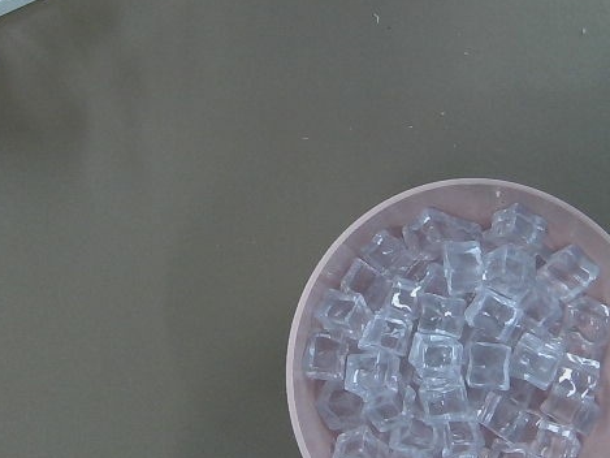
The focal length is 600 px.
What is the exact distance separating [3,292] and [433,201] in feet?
0.916

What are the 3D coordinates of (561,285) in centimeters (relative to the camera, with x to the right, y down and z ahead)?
(14.4, 3.2, 33.3)

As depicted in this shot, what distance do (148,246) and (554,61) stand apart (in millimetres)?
318

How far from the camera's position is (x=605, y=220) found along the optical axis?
0.415m

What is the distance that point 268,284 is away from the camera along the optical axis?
40.4cm

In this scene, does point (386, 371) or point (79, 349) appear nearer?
point (386, 371)

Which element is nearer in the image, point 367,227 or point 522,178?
point 367,227

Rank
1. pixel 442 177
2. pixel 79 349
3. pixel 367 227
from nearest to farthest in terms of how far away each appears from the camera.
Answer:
1. pixel 367 227
2. pixel 79 349
3. pixel 442 177

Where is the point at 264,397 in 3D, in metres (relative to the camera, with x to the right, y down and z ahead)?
(-0.026, 0.108, 0.390)

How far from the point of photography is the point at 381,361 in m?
0.335

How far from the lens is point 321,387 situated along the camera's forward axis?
334 millimetres

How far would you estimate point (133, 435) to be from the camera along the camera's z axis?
1.260 ft

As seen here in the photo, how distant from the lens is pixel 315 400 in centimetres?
33.5

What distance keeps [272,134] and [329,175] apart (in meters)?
0.049

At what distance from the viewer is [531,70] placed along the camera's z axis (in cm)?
43.5

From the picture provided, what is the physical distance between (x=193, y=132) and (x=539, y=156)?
0.800 ft

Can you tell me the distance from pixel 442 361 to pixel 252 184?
0.174 m

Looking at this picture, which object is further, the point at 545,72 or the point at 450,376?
the point at 545,72

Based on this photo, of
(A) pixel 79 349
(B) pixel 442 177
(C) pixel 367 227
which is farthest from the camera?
(B) pixel 442 177

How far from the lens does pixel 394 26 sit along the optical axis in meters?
0.440

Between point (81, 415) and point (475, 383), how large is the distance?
0.797 ft

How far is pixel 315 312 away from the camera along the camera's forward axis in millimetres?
327

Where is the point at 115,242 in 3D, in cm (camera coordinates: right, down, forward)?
(-12.5, 0.9, 40.7)
